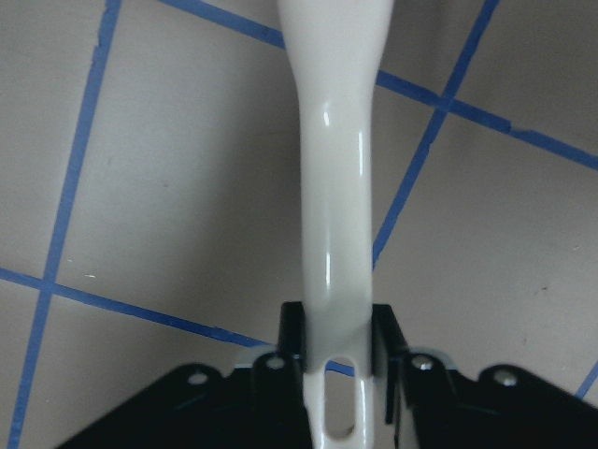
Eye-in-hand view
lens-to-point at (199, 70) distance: 307 mm
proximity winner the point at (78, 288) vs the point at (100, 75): the point at (100, 75)
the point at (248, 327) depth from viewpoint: 369 mm
